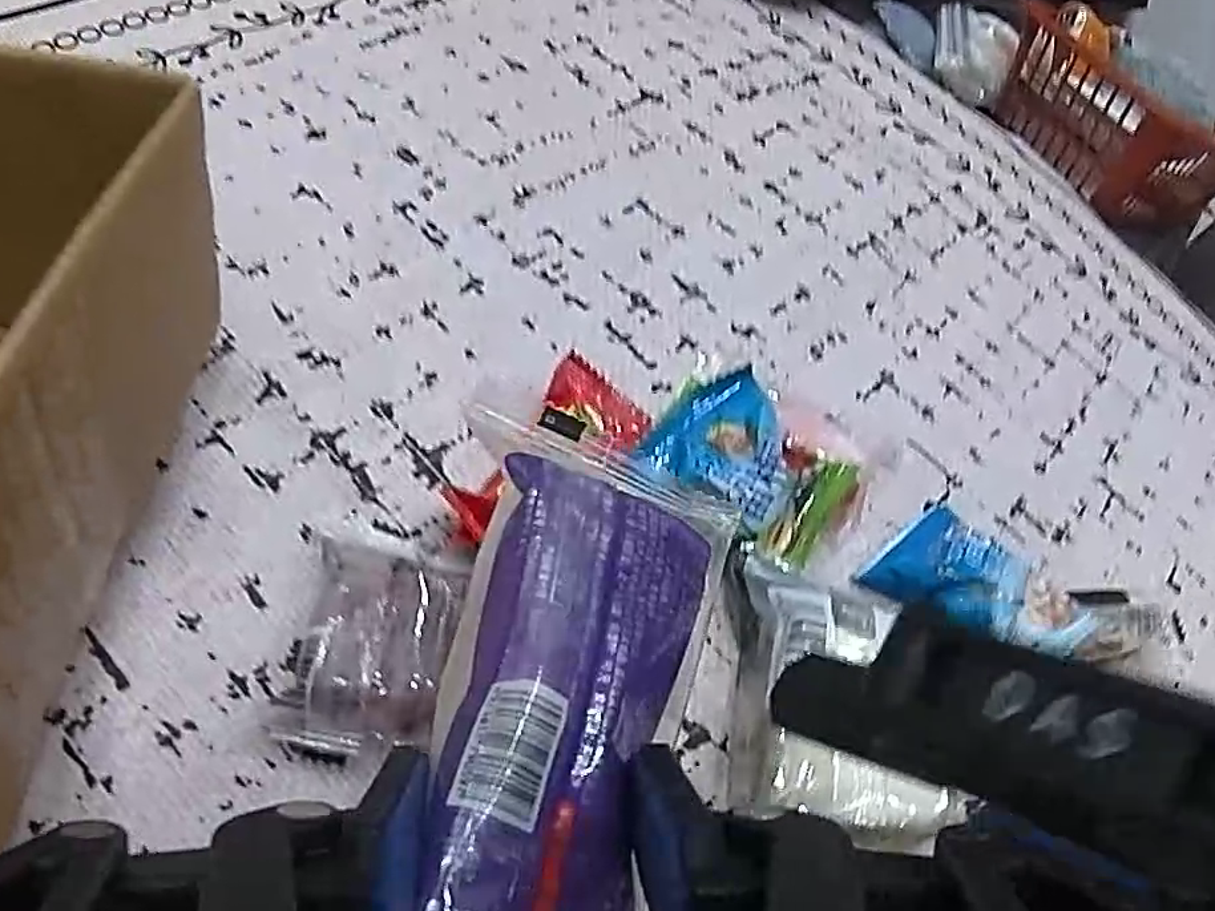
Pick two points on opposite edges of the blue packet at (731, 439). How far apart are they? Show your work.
True size ≈ 3.6 cm
Endpoints: (675, 402), (787, 475)
Apparent size = √((787 − 675)² + (475 − 402)²) = 134 px
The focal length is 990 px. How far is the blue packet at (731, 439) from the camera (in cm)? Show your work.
Depth = focal length × true size ÷ apparent size = 990 × 3.6 ÷ 134 = 26.6 cm
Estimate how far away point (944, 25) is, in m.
0.504
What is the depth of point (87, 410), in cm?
17.4
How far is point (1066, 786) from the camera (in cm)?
11.8
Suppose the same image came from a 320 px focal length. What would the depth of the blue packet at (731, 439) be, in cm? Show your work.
Depth = focal length × true size ÷ apparent size = 320 × 3.6 ÷ 134 = 8.6 cm
